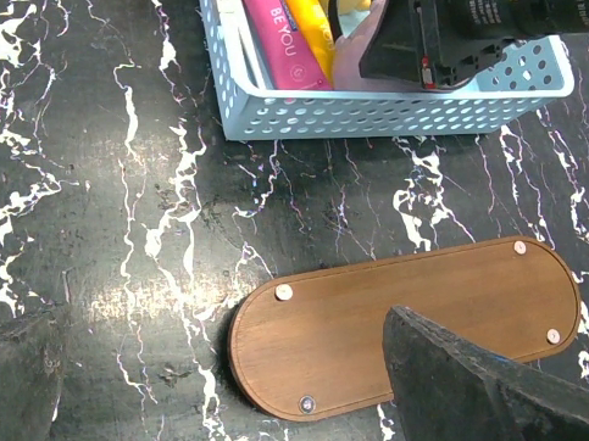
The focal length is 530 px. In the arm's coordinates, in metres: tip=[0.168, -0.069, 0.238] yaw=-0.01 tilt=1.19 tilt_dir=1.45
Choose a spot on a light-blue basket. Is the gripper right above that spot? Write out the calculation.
Light-blue basket: at (528, 78)
Spot straight below the gripper: (140, 375)
Offset right in the picture ≈ 0.318 m
Offset up in the picture ≈ 0.256 m
Picture right, in the arm's axes = (cos(yaw), sin(yaw)) = (cos(-0.01), sin(-0.01)) = (1.000, -0.010)
Picture up, in the arm's axes = (-sin(yaw), cos(yaw)) = (0.010, 1.000)
Move = offset right · picture right + offset up · picture up = 0.318 · (1.000, -0.010) + 0.256 · (0.010, 1.000) = (0.321, 0.253) m
New position = tip + move = (0.168, -0.069) + (0.321, 0.253) = (0.489, 0.184) m
Length of the move = √(0.321² + 0.253²) = 0.409 m
Lined up (within 0.02 m)? 0.409 ≥ 0.02, so no
